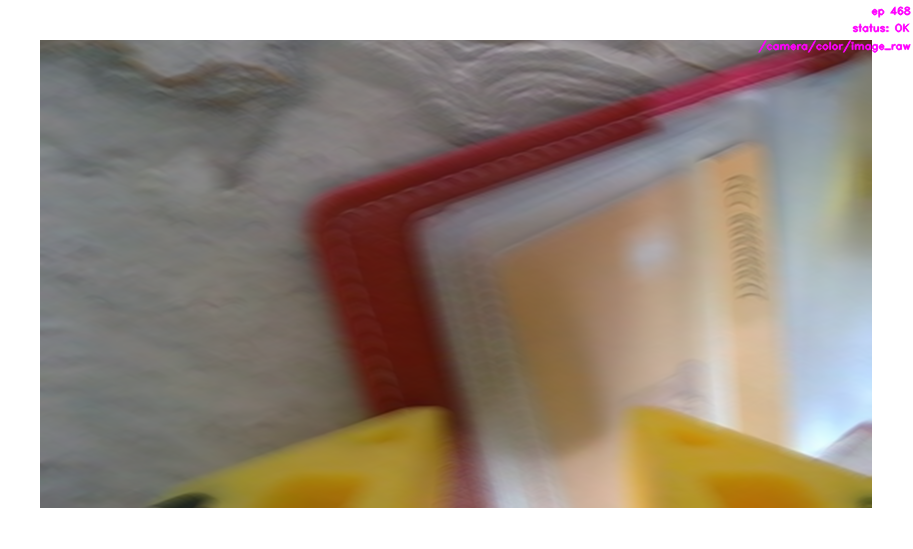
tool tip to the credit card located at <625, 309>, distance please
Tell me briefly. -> The credit card located at <625, 309> lies roughly 1.0 inches from the fingertips.
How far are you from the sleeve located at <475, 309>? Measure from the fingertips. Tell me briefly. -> The sleeve located at <475, 309> sits 0.9 inches from the gripper's fingertips.
